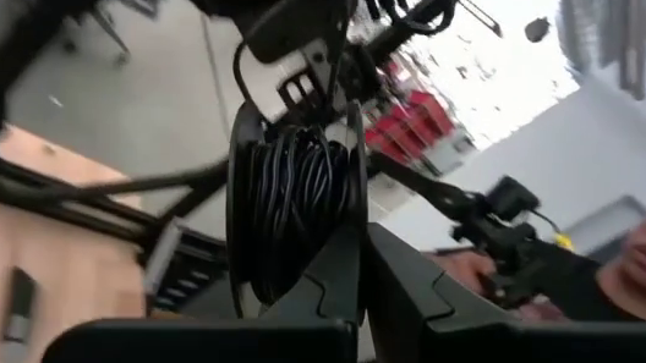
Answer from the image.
In this photo, of point x=266, y=168 and point x=69, y=290, the one closer to the camera is point x=266, y=168.
Relative to the camera, point x=146, y=274 sits at a depth of 0.768 metres.
The camera sees point x=351, y=180 at a depth of 0.107 metres.
The segment joining point x=69, y=290 and point x=266, y=168 has a length of 0.677 metres.
